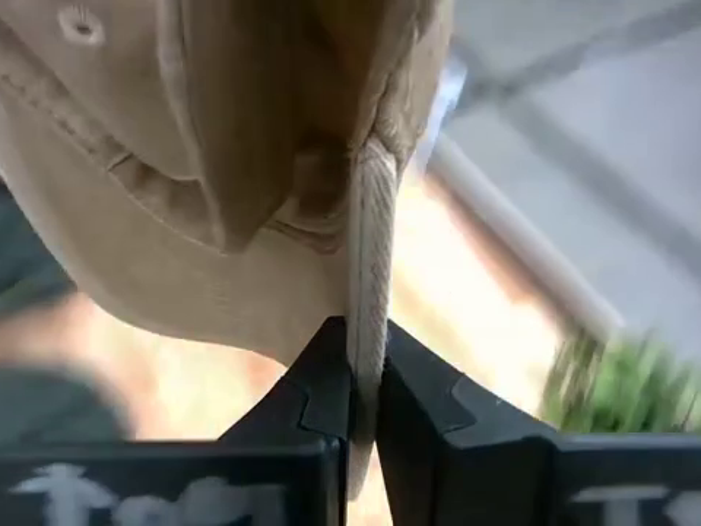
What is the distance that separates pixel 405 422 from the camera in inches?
2.87

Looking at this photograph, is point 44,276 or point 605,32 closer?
point 44,276

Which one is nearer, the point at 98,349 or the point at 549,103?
the point at 98,349

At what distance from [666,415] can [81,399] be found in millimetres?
560

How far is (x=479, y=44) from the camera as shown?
7.860 feet

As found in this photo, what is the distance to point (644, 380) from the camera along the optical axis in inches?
16.19

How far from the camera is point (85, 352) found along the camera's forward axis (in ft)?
1.785

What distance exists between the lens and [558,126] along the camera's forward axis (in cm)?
207.4

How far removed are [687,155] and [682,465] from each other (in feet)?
7.883

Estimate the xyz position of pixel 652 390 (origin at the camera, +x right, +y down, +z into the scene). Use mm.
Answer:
(247, 105, 404)

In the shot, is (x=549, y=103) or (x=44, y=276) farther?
(x=549, y=103)

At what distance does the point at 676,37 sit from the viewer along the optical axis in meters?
2.444

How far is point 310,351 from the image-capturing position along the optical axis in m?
0.085

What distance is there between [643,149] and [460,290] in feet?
5.988

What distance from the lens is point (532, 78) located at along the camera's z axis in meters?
2.255

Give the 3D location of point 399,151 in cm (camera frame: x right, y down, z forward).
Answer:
(0.8, -1.8, 7.8)

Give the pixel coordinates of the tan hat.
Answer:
(221, 176)
